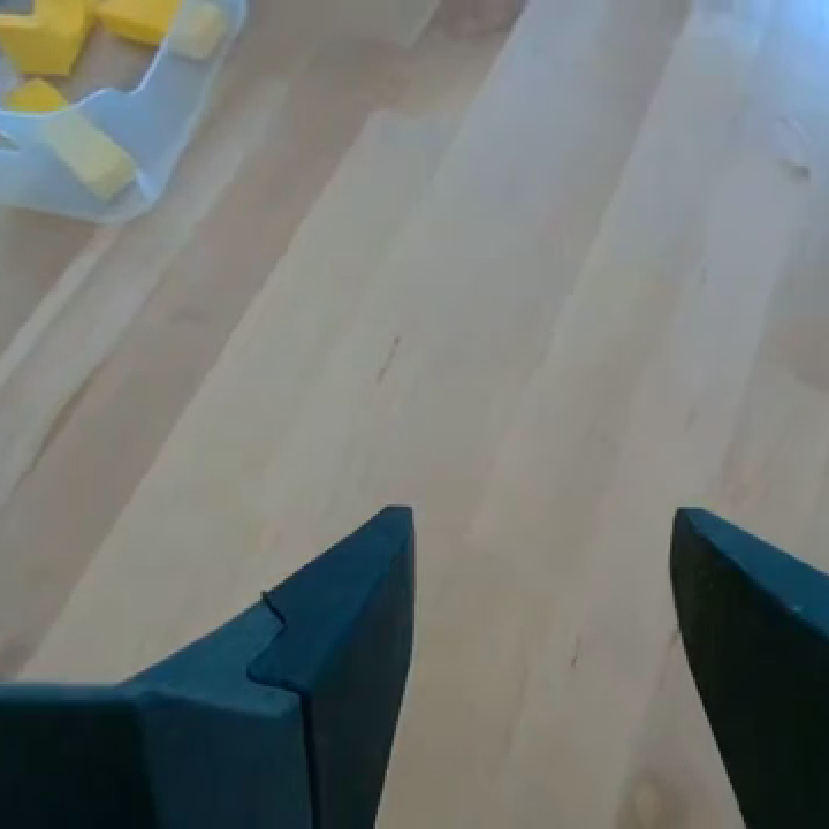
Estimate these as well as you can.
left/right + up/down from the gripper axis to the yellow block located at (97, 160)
left by 0.180 meters, then up by 0.052 meters
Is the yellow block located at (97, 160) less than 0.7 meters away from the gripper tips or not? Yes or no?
yes
